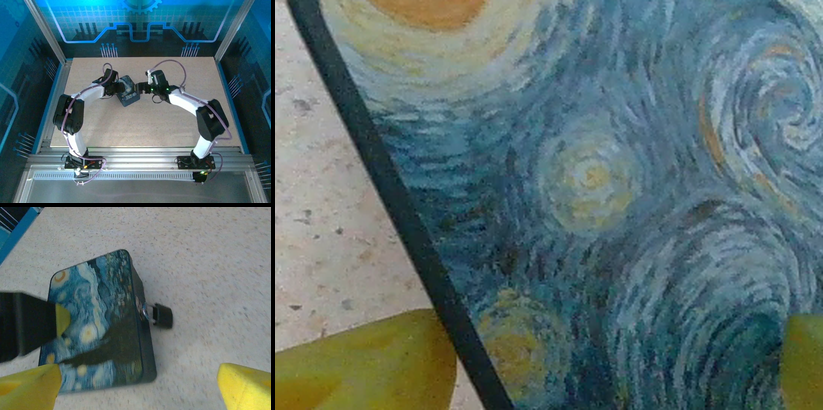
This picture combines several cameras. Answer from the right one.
1. Test item: indicate whether the box lid near <699, 115> is located left or right of the gripper.
right
